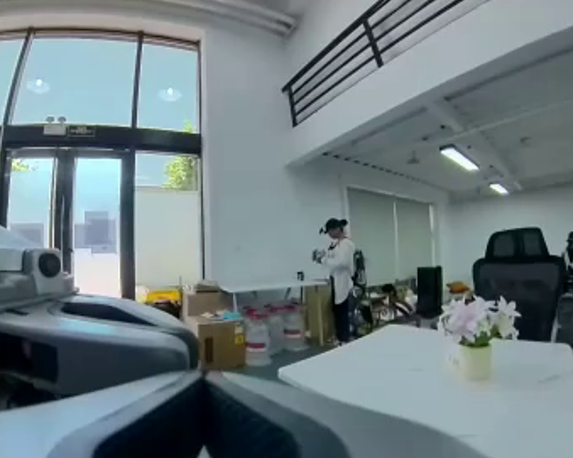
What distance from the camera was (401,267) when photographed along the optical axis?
190.12 inches

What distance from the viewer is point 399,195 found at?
4.93 m

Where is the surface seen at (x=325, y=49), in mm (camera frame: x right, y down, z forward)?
(577, -2165, 2899)

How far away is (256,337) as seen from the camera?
2335 millimetres

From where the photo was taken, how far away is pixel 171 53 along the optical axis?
2.94 meters

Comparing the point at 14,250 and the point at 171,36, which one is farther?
the point at 171,36

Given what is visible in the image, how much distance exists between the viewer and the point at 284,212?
3385 mm

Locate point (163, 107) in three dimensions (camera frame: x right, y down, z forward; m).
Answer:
(-1.473, -1.596, 2.830)

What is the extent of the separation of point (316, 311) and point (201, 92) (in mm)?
3041

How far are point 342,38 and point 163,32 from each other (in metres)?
2.32

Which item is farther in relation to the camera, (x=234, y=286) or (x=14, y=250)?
(x=234, y=286)

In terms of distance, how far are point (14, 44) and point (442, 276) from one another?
24.187 feet

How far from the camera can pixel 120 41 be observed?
2.54 m

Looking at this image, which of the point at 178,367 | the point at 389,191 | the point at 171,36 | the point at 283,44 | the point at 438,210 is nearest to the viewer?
the point at 178,367

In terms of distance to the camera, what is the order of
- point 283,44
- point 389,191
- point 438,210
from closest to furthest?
1. point 283,44
2. point 389,191
3. point 438,210

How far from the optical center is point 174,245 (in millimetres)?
2811

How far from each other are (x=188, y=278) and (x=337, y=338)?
1.93 m

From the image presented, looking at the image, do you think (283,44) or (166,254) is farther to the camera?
(283,44)

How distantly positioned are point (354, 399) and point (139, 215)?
9.372ft

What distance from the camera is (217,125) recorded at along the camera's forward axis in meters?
2.96

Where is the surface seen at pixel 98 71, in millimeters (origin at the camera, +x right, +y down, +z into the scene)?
(-2175, -2072, 2359)

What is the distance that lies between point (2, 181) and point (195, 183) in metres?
2.32

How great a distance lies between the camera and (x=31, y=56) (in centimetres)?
182.8
